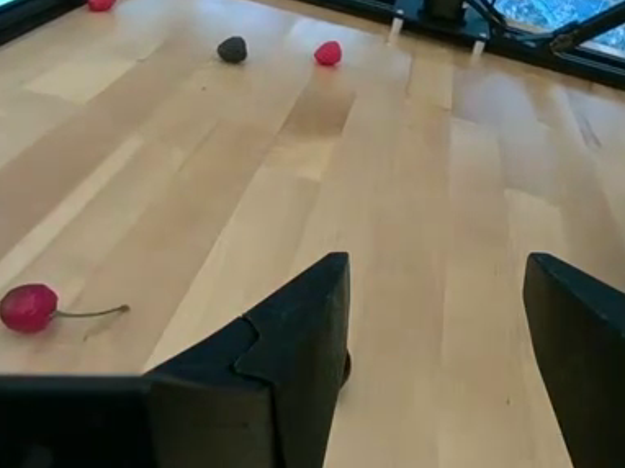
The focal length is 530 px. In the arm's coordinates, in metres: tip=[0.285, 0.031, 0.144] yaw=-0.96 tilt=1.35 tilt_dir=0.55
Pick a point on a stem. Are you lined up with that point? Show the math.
Stem: at (123, 308)
Spot straight below the gripper: below the image
Error right in the image ≈ -0.104 m
Error up in the image ≈ 0.104 m
Image right, in the arm's axes = (cos(yaw), sin(yaw)) = (cos(-0.96), sin(-0.96)) = (0.574, -0.819)
Image up, in the arm's axes = (-sin(yaw), cos(yaw)) = (0.819, 0.574)
Move = error right · image right + error up · image up = -0.104 · (0.574, -0.819) + 0.104 · (0.819, 0.574) = (0.025, 0.145) m
New position = tip + move = (0.285, 0.031) + (0.025, 0.145) = (0.310, 0.176) m
Distance to move = √(0.025² + 0.145²) = 0.147 m
Lined up (within 0.02 m)? 0.147 ≥ 0.02, so no
